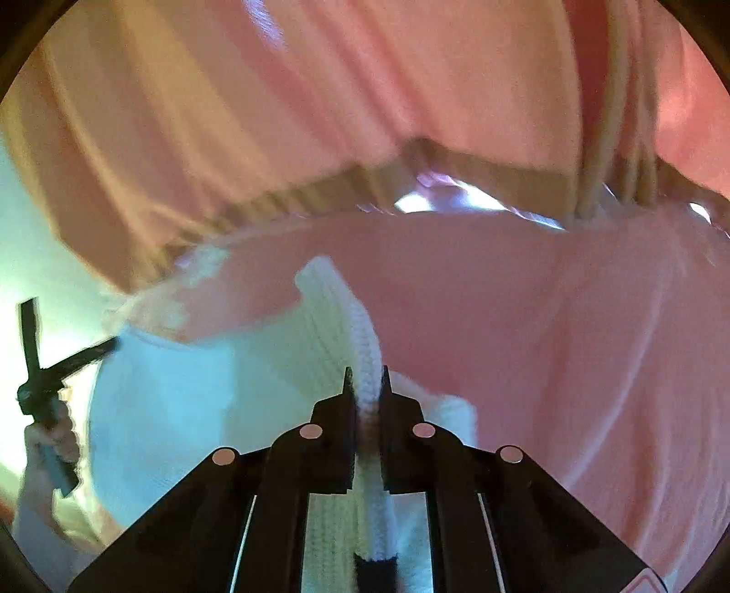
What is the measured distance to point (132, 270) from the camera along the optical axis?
440mm

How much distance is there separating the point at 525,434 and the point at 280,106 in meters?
0.396

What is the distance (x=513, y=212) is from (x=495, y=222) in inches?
1.20

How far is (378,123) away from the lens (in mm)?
261

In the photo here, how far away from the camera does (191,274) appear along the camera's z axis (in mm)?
456

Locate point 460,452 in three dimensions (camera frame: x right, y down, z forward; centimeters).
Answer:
(2.7, 4.2, 6.9)

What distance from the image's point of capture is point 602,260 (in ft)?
0.701

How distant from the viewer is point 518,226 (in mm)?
276

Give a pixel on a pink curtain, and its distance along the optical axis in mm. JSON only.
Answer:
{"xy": [320, 91], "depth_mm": 238}

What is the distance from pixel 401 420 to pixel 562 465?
161 millimetres

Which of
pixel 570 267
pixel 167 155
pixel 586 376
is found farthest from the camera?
pixel 167 155

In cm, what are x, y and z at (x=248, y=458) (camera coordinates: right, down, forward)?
(-3.6, 4.7, 7.0)

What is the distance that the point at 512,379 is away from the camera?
7.65 inches

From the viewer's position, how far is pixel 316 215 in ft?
1.266

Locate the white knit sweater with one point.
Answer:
(192, 411)

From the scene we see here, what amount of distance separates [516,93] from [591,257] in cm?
18.2

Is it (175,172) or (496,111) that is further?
(175,172)

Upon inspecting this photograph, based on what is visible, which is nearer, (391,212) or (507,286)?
(507,286)

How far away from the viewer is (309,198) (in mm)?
365

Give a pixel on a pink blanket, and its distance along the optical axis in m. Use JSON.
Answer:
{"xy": [525, 319], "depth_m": 0.218}
